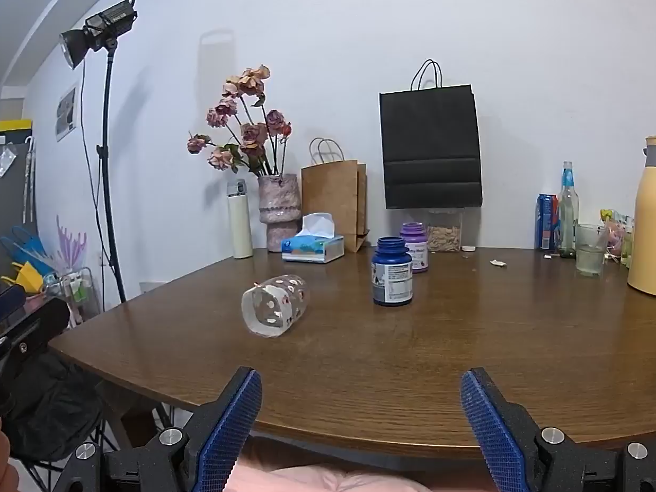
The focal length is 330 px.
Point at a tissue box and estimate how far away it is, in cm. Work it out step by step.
Location: (300, 249)
Opposite edges: (282, 249), (344, 248)
Size in pixels = √((344 − 282)² + (249 − 248)²) = 62 px
True size ≈ 16.2 cm
Distance from the camera = focal length × true size / size in pixels = 330 × 16.2 / 62 = 86.2 cm
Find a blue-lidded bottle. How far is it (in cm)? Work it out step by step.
Location: (391, 258)
Opposite edges: (392, 237), (392, 305)
Size in pixels = 305 − 237 = 68 px
True size ≈ 10.3 cm
Distance from the camera = focal length × true size / size in pixels = 330 × 10.3 / 68 = 50.0 cm
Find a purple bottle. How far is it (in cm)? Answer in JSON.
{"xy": [414, 235], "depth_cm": 65.7}
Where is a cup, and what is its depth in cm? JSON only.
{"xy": [591, 239], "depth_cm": 56.9}
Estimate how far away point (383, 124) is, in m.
0.80
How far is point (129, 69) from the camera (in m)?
1.06
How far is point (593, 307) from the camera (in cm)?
42.8
